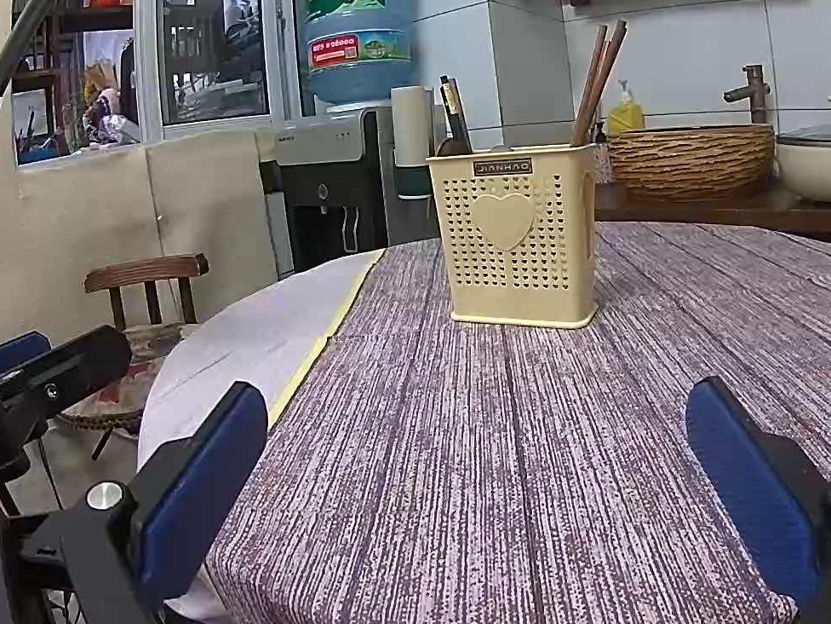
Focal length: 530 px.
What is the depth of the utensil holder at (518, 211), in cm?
47.5
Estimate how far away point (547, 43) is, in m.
1.35
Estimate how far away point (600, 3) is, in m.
1.36
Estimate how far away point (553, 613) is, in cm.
15.8
